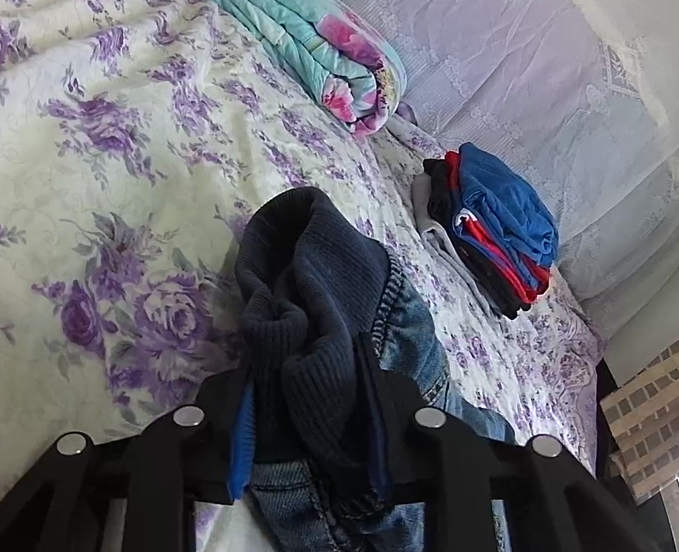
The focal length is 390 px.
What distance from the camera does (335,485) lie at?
3.73 inches

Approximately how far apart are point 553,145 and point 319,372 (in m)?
0.980

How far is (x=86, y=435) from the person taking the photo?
66mm

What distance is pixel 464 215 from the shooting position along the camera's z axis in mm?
524

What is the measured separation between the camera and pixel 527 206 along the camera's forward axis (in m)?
0.579

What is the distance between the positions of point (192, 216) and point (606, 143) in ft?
3.470

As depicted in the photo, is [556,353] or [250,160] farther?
[556,353]

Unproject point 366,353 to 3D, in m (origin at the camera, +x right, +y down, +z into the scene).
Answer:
(0.008, 0.021, 0.106)

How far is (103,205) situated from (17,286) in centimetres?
4.7

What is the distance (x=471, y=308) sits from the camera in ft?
1.787

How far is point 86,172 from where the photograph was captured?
110 millimetres

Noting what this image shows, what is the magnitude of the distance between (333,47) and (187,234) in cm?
43.1

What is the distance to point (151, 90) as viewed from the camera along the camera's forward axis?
17.5 centimetres

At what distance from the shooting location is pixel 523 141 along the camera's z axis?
846 mm

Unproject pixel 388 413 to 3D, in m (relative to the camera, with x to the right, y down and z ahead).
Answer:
(0.011, 0.031, 0.084)

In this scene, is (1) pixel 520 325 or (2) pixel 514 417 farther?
(1) pixel 520 325
